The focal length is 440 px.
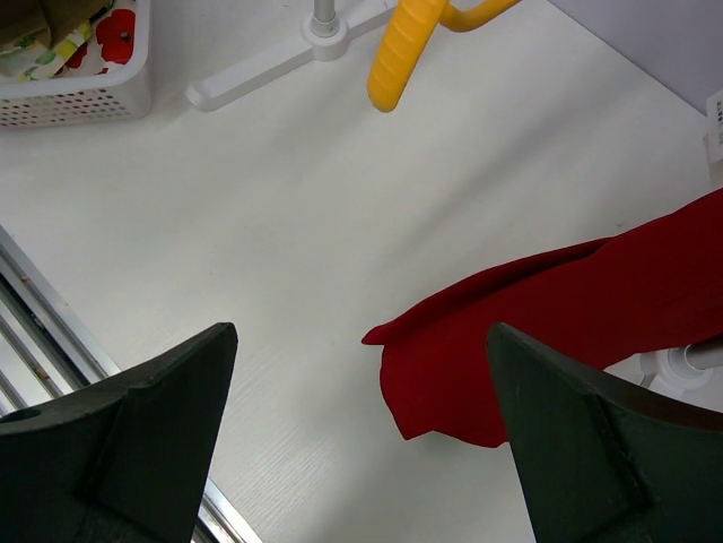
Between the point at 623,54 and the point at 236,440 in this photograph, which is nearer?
the point at 236,440

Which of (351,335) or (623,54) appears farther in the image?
(623,54)

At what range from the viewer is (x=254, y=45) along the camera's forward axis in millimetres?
557

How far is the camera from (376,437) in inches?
16.72

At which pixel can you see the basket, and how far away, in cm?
[68,96], 44.1 cm

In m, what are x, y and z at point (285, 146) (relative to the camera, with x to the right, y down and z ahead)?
(-0.094, -0.151, 0.516)

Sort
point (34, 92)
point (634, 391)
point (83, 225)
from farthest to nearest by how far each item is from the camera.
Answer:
point (83, 225) → point (34, 92) → point (634, 391)

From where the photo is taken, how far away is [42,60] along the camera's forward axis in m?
0.431

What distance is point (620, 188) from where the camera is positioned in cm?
51.7

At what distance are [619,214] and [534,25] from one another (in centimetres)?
28.4

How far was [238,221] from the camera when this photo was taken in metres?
0.485

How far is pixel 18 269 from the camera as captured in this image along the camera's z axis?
45.9 cm

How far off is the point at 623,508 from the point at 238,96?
0.561 metres

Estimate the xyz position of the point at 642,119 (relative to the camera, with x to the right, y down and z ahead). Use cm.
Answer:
(34.5, -19.6, 54.7)

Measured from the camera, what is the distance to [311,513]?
40.3 centimetres

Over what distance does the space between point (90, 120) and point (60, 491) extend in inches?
21.76

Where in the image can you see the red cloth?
[565,328]

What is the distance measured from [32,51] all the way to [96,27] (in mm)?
66

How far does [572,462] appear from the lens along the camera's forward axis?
0.295 ft
